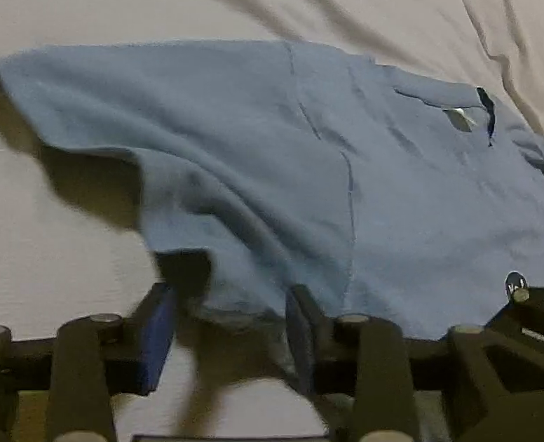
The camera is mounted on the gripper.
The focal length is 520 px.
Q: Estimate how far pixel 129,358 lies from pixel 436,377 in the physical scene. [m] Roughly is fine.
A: roughly 0.06 meters
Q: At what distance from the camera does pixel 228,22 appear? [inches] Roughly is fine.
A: 10 inches from the camera.
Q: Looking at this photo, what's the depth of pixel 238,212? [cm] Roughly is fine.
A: It's roughly 17 centimeters from the lens.
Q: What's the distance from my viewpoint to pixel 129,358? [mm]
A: I'd estimate 93 millimeters.
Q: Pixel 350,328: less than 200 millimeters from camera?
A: yes
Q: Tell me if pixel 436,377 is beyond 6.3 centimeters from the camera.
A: yes
